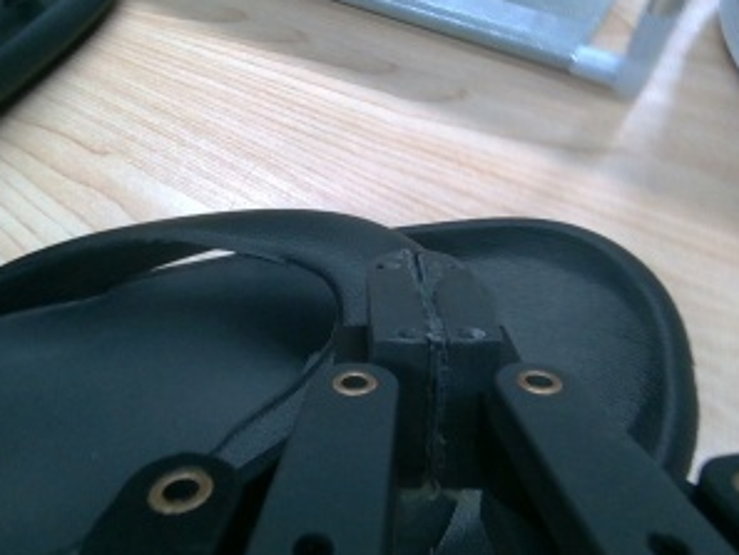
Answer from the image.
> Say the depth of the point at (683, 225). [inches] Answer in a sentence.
The point at (683, 225) sits about 7.1in away.
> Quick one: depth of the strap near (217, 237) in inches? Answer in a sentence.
The depth is 7.1in.
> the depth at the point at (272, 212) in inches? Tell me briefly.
About 7.3in.
